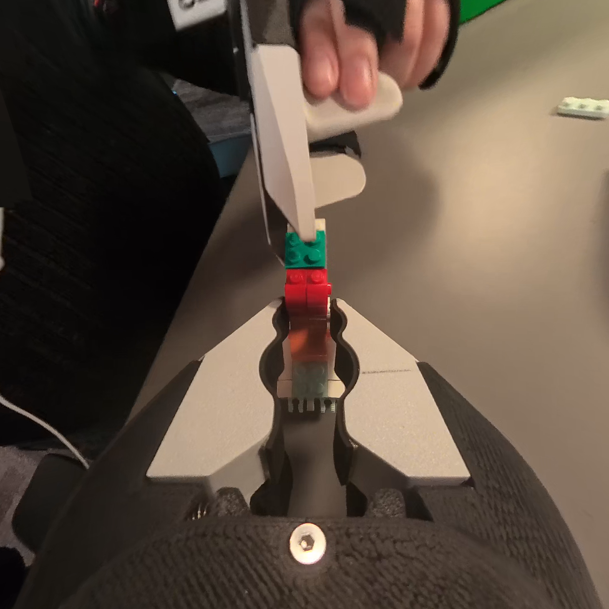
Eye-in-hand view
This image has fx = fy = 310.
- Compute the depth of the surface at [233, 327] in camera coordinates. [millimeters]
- approximately 211 mm
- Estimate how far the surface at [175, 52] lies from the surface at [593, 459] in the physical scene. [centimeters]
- approximately 40.6 cm
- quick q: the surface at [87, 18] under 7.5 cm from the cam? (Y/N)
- N
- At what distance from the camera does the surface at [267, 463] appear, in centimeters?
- approximately 7.0 cm
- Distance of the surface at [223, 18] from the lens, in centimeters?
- approximately 18.6 cm
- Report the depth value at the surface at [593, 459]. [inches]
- approximately 4.4 in
